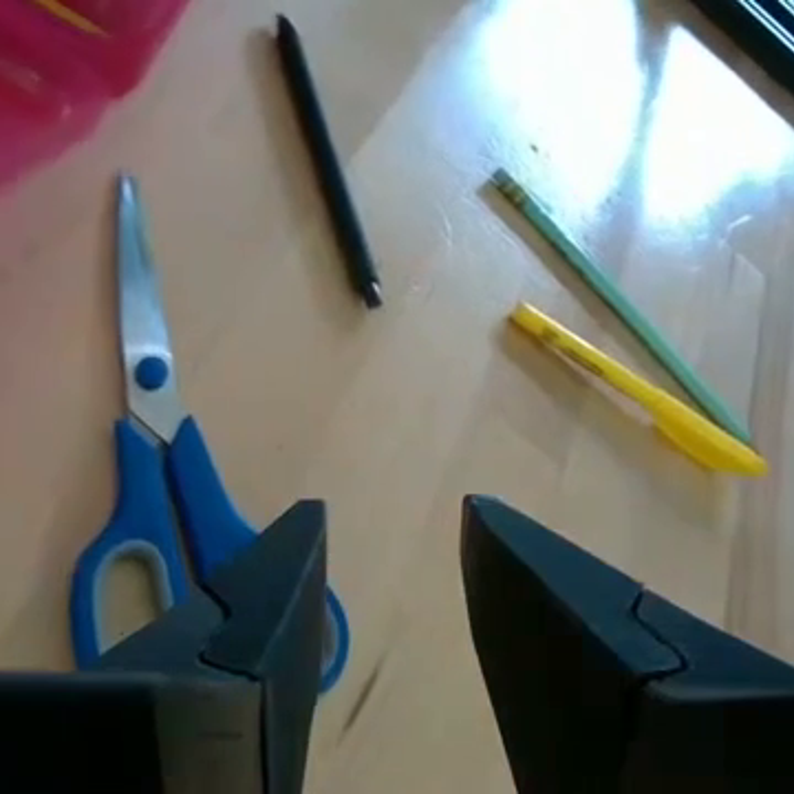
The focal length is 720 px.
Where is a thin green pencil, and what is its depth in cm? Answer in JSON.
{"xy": [503, 179], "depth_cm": 33.7}
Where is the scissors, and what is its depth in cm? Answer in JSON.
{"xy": [170, 475], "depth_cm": 22.0}
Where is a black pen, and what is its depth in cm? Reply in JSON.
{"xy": [287, 40], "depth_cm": 30.6}
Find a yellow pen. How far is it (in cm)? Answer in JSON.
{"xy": [709, 444], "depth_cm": 31.7}
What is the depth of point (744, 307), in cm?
39.4
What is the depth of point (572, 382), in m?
0.312
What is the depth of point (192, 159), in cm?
27.0
